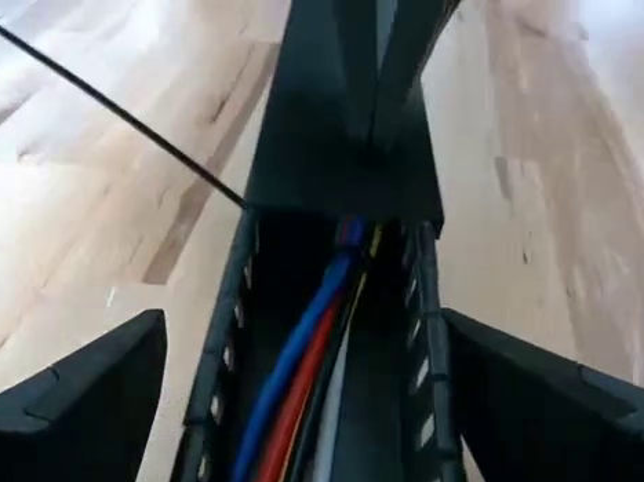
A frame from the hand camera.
Specify the displacement of the fingertips to the thin dark ziptie near (106, 103), resolved along the gripper's left-right, up-down and forward-back axes. Round it.
left 10 centimetres, up 5 centimetres, forward 17 centimetres
